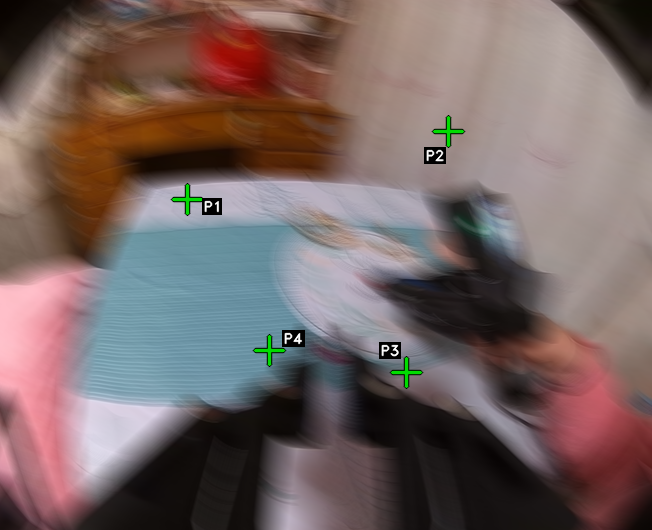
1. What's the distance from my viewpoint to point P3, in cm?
22.3
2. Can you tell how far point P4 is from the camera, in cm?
21.1
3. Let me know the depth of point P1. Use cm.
33.4
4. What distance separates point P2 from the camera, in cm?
52.0
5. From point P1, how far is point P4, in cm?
27.6
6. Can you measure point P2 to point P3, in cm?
60.7
